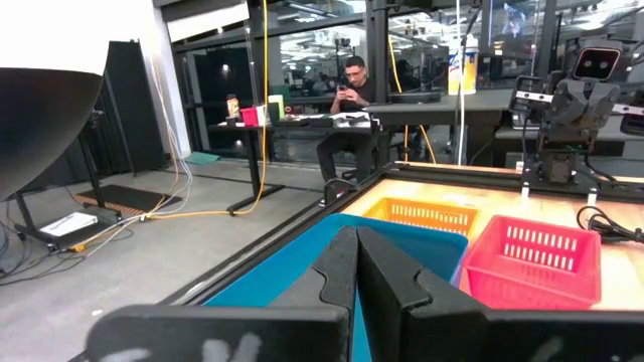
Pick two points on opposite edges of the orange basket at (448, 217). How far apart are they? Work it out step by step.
Actual size ≈ 15.1 cm
Edges: (376, 203), (474, 224)
Size in pixels = √((474 - 376)² + (224 - 203)²) = 100 px
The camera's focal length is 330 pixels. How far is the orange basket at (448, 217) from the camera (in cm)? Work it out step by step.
Distance from the camera = focal length × actual size / size in pixels = 330 × 15.1 / 100 = 49.8 cm
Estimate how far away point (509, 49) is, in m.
0.97
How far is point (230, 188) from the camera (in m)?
3.62
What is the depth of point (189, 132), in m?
4.81
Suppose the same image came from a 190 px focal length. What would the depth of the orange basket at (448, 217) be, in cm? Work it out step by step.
Distance from the camera = focal length × actual size / size in pixels = 190 × 15.1 / 100 = 28.7 cm
